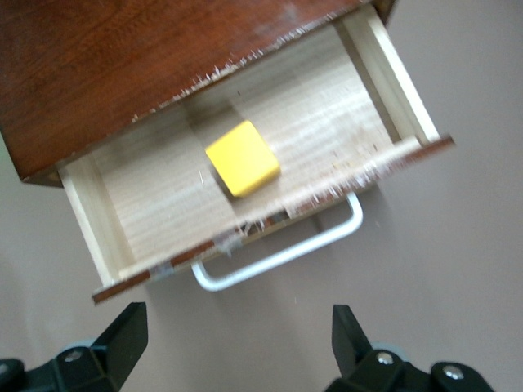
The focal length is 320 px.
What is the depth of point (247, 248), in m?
0.444
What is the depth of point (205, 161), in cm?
33.6
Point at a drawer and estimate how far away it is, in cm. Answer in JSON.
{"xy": [333, 102], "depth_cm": 32.2}
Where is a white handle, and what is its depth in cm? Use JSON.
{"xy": [211, 283], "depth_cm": 29.4}
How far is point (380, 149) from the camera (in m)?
0.315
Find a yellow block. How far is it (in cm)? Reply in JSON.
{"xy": [243, 161], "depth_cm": 28.0}
